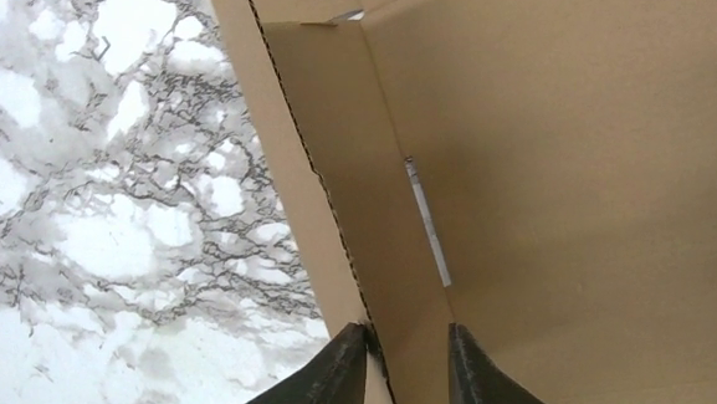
the cardboard at pixel [670, 123] distance from fingertips ... 0.125 metres
